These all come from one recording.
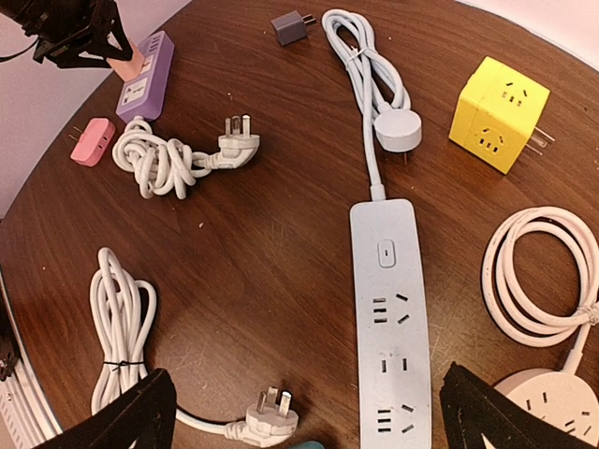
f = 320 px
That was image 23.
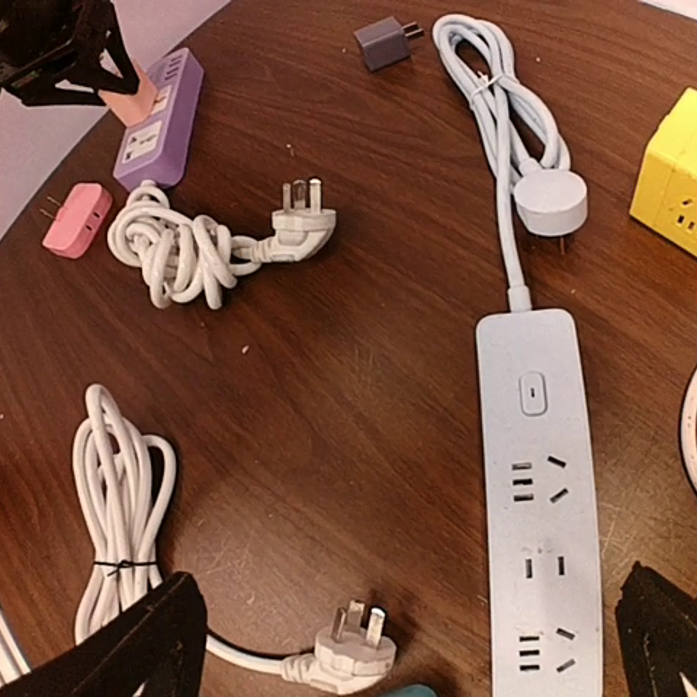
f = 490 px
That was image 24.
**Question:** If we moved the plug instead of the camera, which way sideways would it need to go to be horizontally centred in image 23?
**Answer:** right

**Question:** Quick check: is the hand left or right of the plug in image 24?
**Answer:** right

